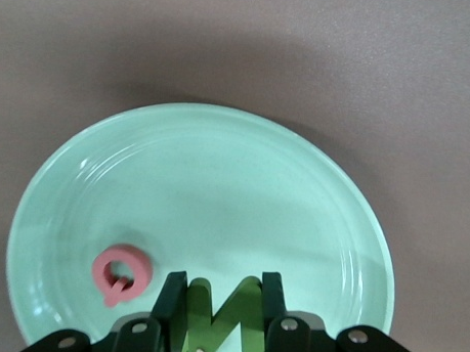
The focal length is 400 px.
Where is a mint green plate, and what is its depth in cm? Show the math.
Position in the image: (228, 199)
Opposite edges: (12, 225), (373, 215)
Span in pixels = sqrt((373 - 12)**2 + (225 - 215)**2) = 361 px
Actual span ~ 17.7 cm
Depth = focal length * actual span / span in pixels = 400 * 17.7 / 361 = 19.6 cm
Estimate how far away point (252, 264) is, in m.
0.217
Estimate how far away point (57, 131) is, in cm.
21.1
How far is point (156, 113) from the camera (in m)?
0.178
